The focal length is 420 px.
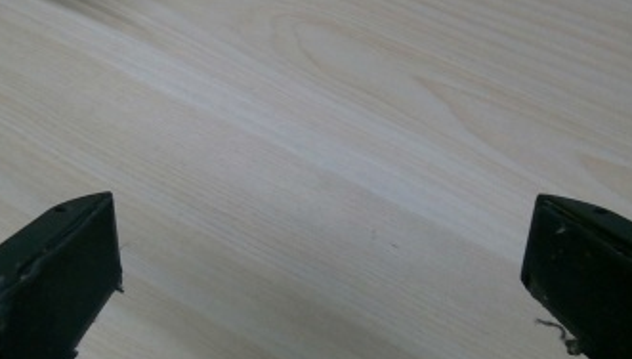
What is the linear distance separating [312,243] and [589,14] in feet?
0.682

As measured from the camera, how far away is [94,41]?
0.684 ft

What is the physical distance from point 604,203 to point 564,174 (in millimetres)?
21

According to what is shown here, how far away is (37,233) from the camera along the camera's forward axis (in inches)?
2.60

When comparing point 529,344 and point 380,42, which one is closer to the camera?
point 529,344

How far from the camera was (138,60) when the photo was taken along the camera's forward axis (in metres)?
0.206

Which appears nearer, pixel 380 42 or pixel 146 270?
pixel 146 270

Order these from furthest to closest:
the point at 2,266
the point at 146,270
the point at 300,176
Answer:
1. the point at 300,176
2. the point at 146,270
3. the point at 2,266

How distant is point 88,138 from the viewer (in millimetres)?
187

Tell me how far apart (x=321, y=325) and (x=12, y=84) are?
0.188 metres

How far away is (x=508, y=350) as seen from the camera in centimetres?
17.1

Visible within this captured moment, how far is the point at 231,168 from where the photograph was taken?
0.617 ft

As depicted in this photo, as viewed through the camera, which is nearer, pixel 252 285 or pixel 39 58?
pixel 252 285

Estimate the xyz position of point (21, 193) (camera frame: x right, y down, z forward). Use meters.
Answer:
(-0.131, 0.006, 0.173)

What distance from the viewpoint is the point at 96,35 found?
21.0cm

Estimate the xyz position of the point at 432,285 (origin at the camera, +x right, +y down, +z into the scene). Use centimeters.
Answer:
(4.8, 4.4, 17.7)

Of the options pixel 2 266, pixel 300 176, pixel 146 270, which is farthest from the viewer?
pixel 300 176

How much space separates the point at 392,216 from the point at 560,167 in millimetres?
87

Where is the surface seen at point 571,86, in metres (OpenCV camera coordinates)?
(0.131, -0.048, 0.224)

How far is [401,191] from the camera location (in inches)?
7.57

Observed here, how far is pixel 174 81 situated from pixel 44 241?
154 mm

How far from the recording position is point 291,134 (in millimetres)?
198

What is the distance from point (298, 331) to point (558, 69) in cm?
18.9
